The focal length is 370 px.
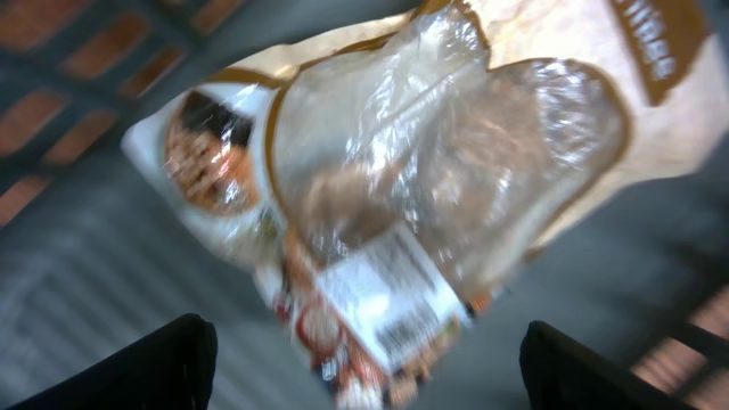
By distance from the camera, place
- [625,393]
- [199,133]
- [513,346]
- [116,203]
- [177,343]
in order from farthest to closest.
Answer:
[513,346] > [116,203] > [199,133] > [177,343] > [625,393]

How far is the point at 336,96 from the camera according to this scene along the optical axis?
0.458 ft

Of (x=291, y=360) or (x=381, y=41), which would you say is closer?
(x=381, y=41)

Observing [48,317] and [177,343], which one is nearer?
[177,343]

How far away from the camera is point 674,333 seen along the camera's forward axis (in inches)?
6.65

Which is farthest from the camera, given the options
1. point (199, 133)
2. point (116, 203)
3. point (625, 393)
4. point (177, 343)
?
point (116, 203)

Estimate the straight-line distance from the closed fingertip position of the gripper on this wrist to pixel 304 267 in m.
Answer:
0.048

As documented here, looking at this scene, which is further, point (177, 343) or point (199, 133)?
point (199, 133)

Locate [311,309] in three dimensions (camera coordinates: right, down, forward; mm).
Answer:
(-20, 39, 139)

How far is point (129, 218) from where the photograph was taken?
0.535ft

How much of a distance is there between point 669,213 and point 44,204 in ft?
0.920

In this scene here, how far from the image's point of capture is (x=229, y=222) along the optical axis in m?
0.139

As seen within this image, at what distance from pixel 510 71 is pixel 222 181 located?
0.116 m

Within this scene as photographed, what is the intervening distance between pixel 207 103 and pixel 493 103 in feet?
0.356

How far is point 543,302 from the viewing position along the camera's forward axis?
0.181 m

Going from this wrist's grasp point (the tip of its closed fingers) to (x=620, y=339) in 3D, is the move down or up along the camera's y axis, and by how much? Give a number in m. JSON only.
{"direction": "down", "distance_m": 0.032}

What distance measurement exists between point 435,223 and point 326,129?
0.181ft

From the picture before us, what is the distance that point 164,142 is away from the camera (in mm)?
137

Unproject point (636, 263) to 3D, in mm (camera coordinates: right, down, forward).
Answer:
(133, 28, 180)

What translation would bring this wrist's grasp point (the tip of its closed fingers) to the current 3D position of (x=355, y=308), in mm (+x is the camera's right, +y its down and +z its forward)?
(-3, 4, 43)

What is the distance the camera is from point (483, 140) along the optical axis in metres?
0.142

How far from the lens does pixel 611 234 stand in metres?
0.179

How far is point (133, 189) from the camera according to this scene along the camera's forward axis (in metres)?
0.161

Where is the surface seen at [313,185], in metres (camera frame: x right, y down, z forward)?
(-0.020, -0.008, 0.140)

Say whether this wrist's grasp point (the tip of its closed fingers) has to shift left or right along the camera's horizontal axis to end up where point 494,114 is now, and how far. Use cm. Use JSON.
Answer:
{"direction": "right", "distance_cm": 5.1}

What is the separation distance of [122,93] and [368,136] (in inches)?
3.72

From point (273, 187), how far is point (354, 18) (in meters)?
0.078
